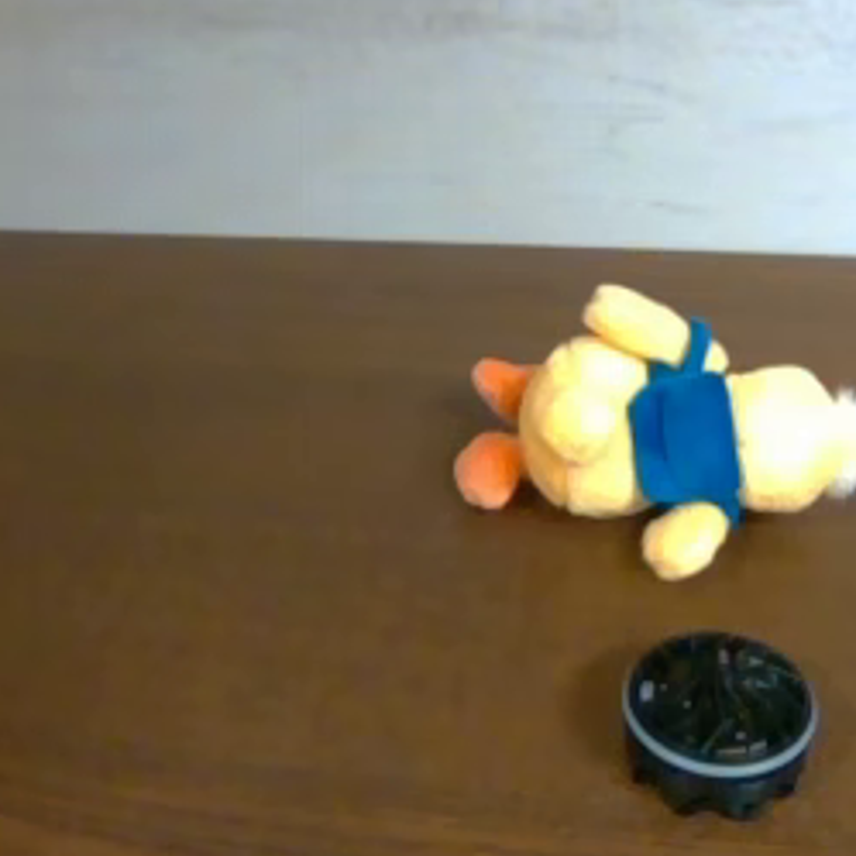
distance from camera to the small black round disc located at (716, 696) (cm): 30.7
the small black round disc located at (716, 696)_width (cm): 5.0
